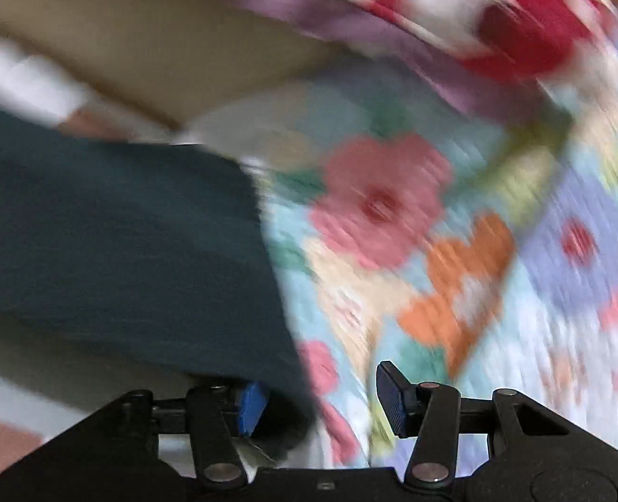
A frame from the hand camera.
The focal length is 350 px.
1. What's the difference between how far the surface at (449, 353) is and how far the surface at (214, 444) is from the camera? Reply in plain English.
Something like 0.257 metres.
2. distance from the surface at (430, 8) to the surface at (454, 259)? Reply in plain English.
About 0.260 metres.
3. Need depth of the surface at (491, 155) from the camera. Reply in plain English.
It's 0.322 metres away.
